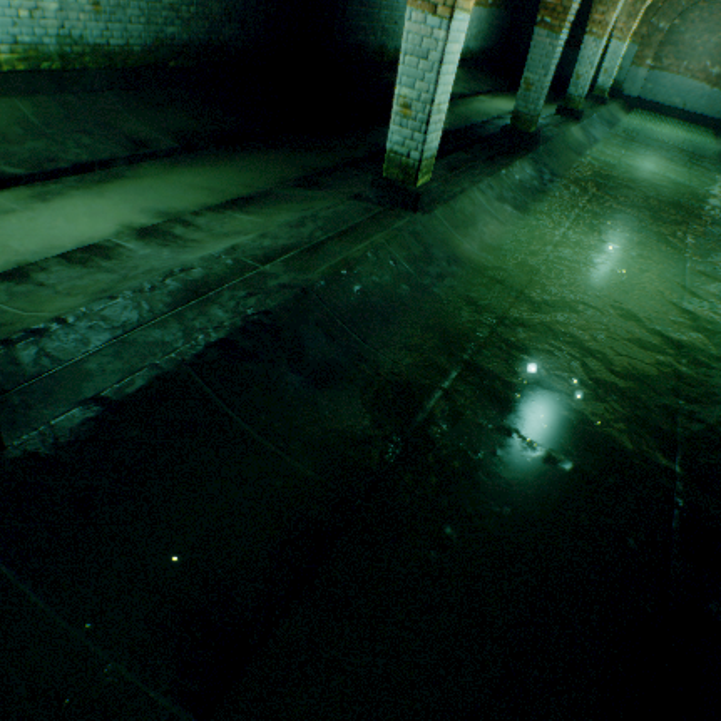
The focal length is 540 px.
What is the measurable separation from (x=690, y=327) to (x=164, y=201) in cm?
588

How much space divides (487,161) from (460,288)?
3.98 metres

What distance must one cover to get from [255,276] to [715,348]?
4450 millimetres

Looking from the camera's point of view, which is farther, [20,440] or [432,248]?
[432,248]

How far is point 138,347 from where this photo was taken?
323 cm

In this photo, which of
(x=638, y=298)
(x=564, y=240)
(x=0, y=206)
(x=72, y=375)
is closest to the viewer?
(x=72, y=375)

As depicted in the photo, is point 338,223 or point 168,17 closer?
point 338,223

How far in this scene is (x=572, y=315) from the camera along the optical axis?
17.9 feet

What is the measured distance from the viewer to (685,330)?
5306 millimetres

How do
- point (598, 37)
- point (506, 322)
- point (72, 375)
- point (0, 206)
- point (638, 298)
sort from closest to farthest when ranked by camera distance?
1. point (72, 375)
2. point (506, 322)
3. point (0, 206)
4. point (638, 298)
5. point (598, 37)

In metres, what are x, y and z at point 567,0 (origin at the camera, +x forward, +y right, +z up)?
(8.23, 3.34, 5.74)

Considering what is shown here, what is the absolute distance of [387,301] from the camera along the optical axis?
15.0 feet

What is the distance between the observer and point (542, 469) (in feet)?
11.6

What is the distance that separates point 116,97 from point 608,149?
35.3 feet

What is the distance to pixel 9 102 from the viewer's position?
6640mm

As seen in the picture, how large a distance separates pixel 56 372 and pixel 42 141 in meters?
4.86

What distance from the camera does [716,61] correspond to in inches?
738

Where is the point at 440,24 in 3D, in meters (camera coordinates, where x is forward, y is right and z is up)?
(4.87, 0.76, 3.10)

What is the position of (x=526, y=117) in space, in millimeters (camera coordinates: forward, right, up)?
(9366, 3019, 4372)

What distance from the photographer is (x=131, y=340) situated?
3.28m

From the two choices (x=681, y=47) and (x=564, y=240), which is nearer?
(x=564, y=240)

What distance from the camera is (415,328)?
4449 mm

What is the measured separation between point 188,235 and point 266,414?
2.69 metres
